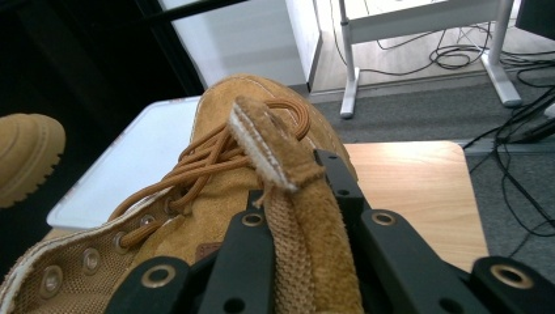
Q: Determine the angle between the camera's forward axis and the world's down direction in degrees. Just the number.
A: 51
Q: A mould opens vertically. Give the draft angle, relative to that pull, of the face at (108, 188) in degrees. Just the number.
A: 87
